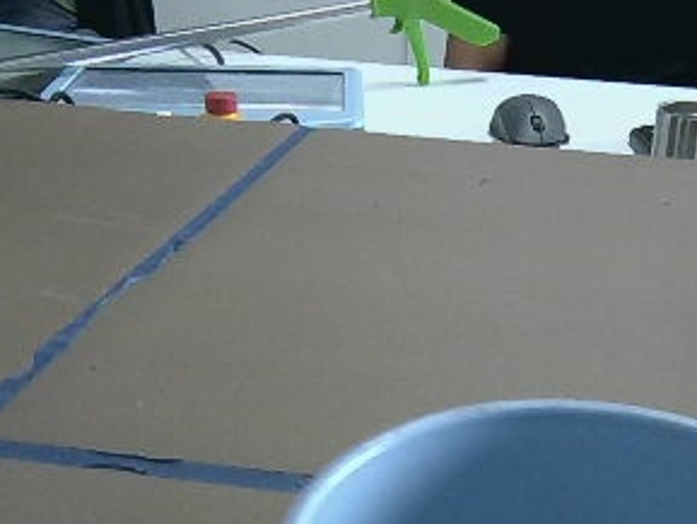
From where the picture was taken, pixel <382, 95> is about 1256mm away.
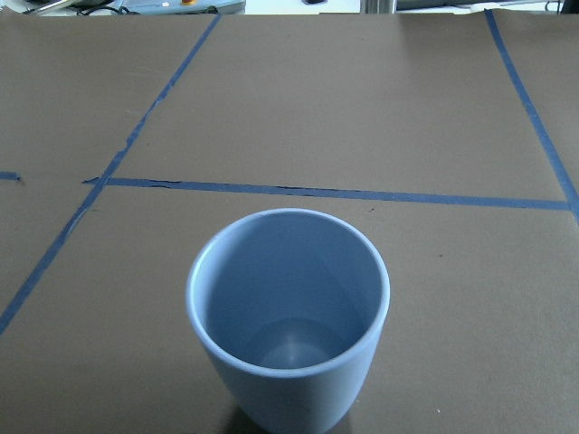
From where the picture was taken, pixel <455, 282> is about 283mm away.
